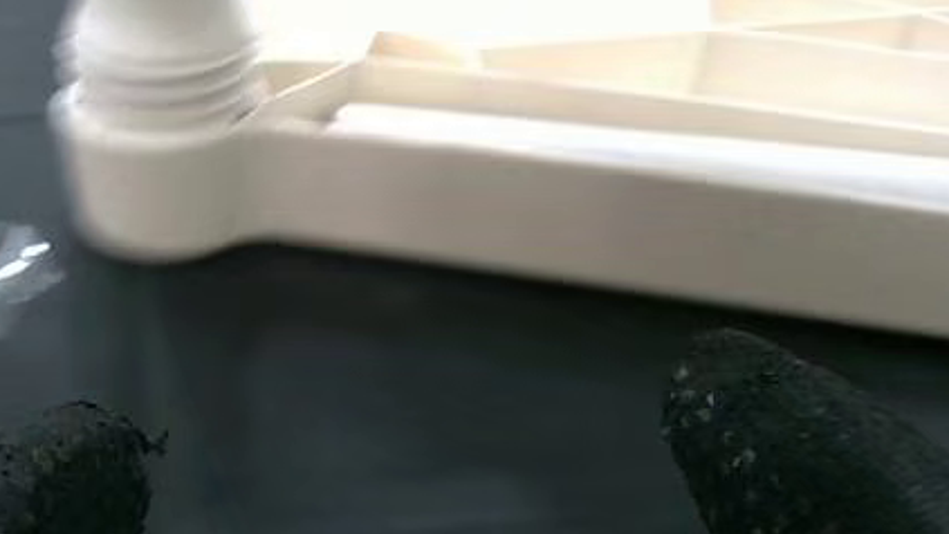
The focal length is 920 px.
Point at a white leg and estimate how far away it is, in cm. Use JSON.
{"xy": [155, 52], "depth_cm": 21.6}
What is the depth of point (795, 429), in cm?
7.8
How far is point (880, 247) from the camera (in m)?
0.221
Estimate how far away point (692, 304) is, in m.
0.253
